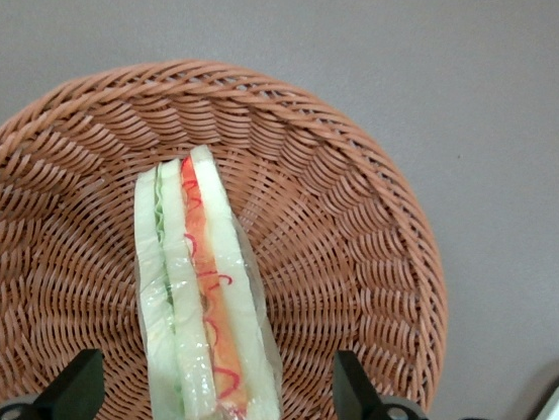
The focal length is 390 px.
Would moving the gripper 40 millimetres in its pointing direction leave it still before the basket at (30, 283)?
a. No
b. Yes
b. Yes
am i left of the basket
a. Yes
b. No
b. No
